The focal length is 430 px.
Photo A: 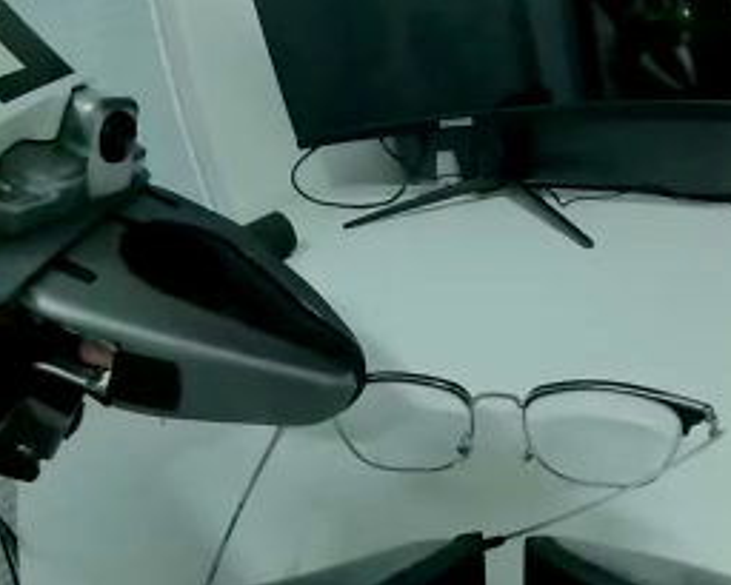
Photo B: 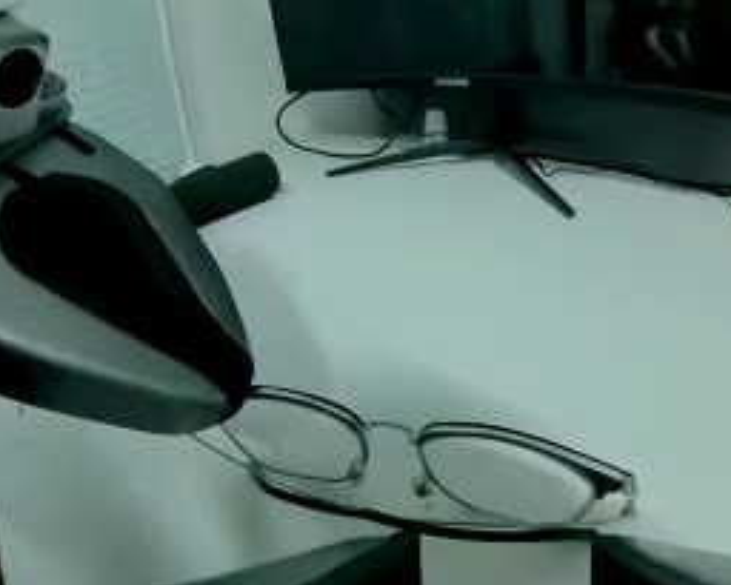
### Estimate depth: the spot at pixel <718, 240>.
11.0 in

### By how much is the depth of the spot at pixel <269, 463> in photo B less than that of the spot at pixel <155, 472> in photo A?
2.2 in

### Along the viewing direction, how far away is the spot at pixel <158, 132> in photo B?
30.9 in

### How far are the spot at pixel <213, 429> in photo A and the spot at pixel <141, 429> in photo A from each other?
2.8 in

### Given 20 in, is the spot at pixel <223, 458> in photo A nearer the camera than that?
yes

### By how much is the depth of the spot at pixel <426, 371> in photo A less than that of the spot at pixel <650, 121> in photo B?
5.2 in

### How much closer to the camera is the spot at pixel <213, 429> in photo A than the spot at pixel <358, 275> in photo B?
2.4 in

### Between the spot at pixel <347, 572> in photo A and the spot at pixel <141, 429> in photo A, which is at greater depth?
the spot at pixel <141, 429> in photo A

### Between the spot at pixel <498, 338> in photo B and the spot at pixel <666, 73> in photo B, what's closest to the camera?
the spot at pixel <498, 338> in photo B

